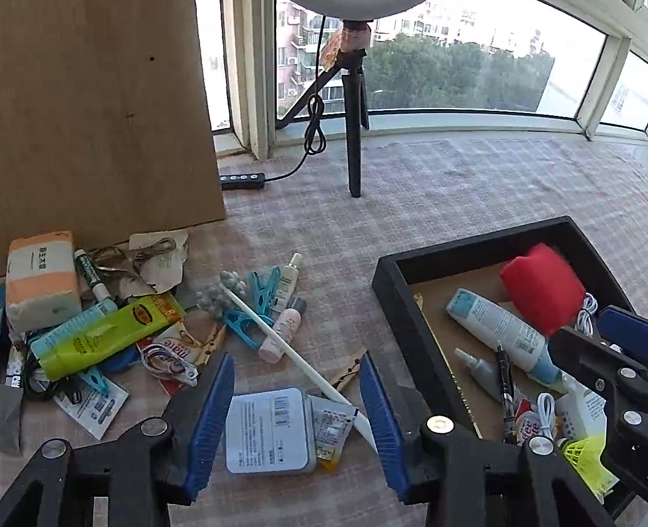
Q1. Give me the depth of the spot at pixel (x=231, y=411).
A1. 24.9 cm.

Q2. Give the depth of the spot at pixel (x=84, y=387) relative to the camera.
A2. 25.3 cm.

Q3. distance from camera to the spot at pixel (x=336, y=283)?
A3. 36.2 cm.

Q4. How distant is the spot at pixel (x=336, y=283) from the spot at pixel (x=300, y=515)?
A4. 22.6 cm.

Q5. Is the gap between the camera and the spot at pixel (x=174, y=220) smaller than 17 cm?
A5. Nope.

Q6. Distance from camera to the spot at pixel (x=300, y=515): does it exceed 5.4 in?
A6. Yep.

